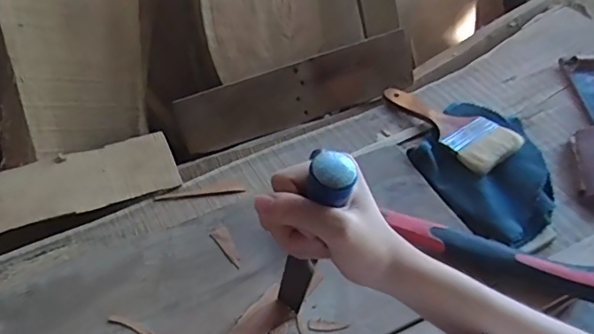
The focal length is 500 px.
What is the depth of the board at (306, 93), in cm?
70.3
